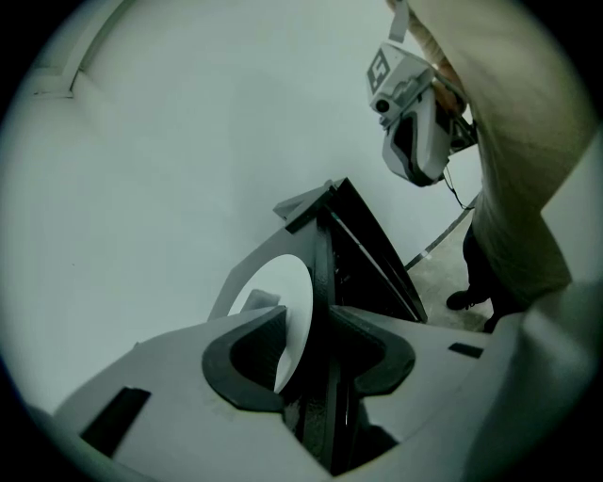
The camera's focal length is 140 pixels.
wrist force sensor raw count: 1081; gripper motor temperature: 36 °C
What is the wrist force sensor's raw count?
It reads 1081.
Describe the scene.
A gripper with dark finger pads is at a white, round-edged disc next to a dark, angular object. On the right, a person in a light top and dark trousers holds a grey and white handheld device. A plain pale wall fills much of the background.
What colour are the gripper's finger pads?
The finger pads are black.
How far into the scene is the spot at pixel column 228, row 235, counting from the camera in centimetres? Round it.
59 cm.
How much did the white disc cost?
I can't tell the price of the white disc from a photo.
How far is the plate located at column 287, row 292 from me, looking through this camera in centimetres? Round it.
12 cm.
